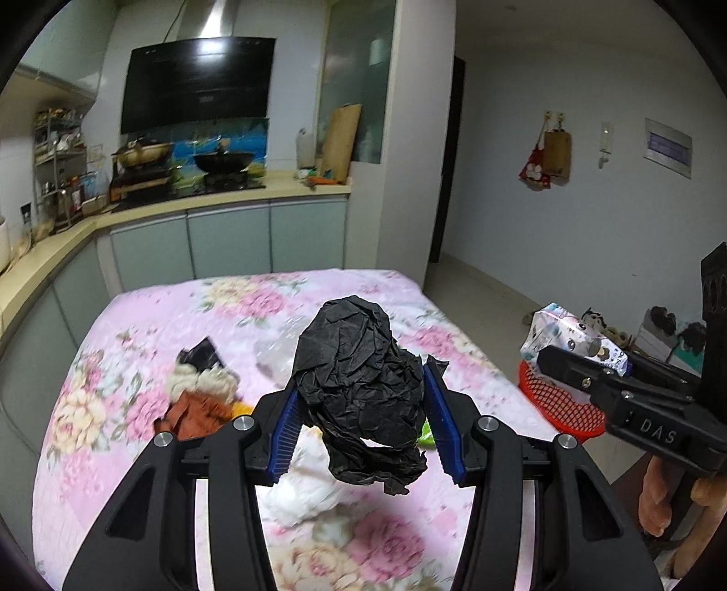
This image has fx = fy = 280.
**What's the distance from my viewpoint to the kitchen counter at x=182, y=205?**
about 89.6 centimeters

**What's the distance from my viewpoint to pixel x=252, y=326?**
about 40.9 centimeters

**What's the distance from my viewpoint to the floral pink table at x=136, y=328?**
about 34.7 centimeters

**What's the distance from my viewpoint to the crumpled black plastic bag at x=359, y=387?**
about 9.3 centimeters

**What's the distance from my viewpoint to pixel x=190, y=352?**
about 28.4 centimeters

